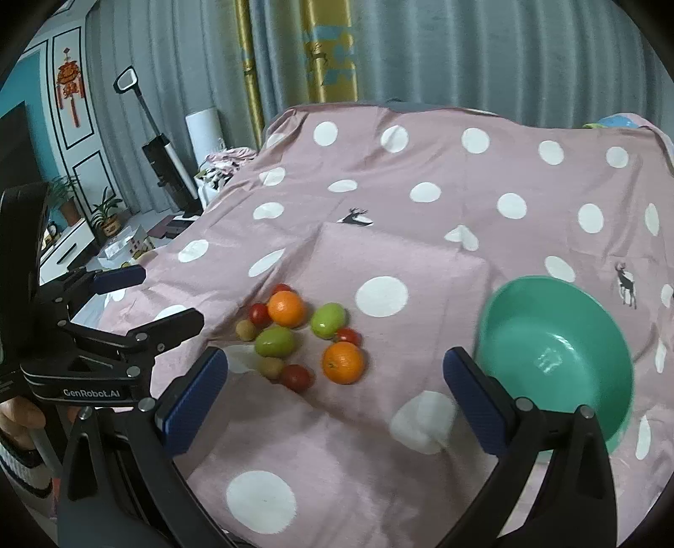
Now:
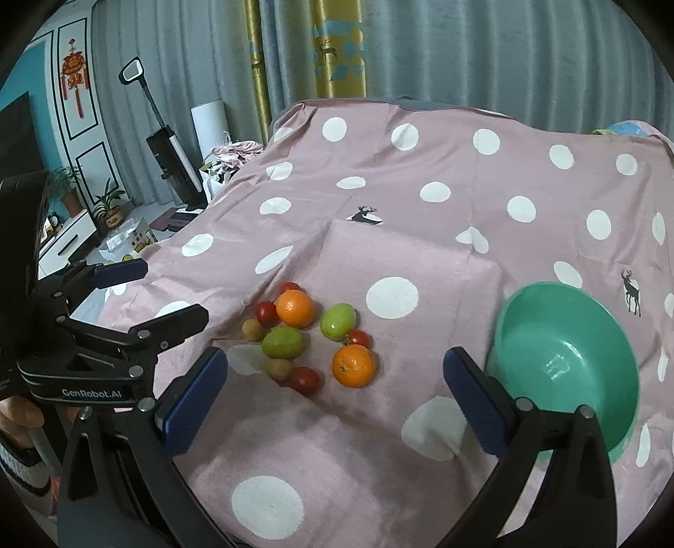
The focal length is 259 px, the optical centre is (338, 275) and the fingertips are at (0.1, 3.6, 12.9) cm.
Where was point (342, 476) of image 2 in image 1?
[335, 472]
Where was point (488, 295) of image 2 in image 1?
[477, 291]
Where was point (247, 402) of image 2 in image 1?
[243, 400]
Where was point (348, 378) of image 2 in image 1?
[337, 374]
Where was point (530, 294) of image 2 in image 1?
[518, 287]
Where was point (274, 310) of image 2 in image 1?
[266, 311]
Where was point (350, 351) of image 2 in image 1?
[339, 348]
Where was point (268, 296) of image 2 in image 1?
[260, 298]
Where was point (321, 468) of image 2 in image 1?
[314, 464]
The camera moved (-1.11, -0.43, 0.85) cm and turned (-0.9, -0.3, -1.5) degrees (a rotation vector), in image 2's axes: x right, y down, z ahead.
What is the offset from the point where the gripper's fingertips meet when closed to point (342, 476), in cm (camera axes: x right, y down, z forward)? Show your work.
Match in image 1: (335, 472)
Lens distortion: too large to triangulate
Estimated depth ≈ 16.6 cm
Right of the camera ≈ 0.3 cm
Down from the camera ≈ 16.6 cm
Offset = (right, down, depth) - fingertips = (0.3, 16.6, 16.6) - (0.1, 3.6, 12.9) = (0.2, 13.0, 3.7) cm
Is that point where the fingertips would close? no
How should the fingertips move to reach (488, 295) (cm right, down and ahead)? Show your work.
Match in image 1: (477, 291)
Lens distortion: too large to triangulate
Estimated depth ≈ 28.1 cm
Right of the camera ≈ 18.5 cm
Down from the camera ≈ 2.5 cm
Offset = (right, down, depth) - fingertips = (18.5, 2.5, 28.1) - (0.1, 3.6, 12.9) = (18.4, -1.1, 15.2) cm
Is that point where the fingertips would close? no
